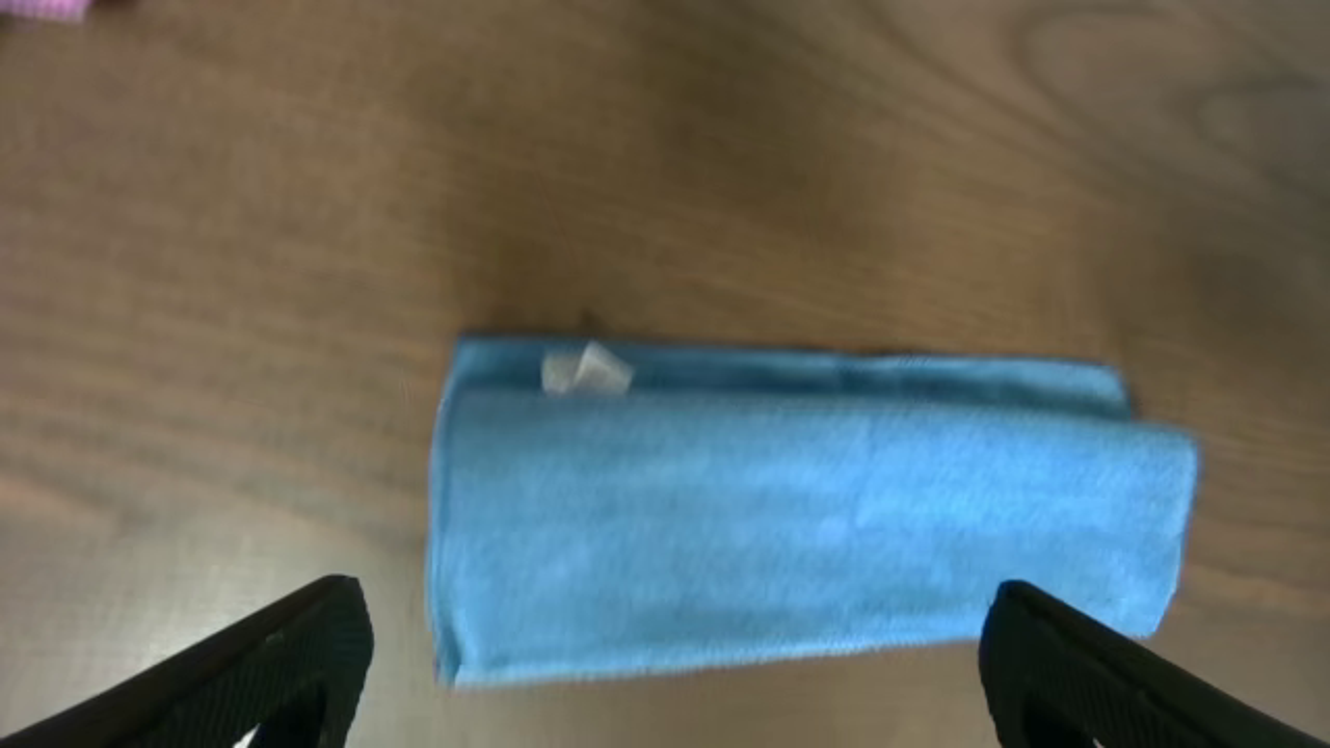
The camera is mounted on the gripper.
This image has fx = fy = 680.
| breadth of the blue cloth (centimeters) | 11.1 |
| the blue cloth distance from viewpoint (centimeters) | 23.5 |
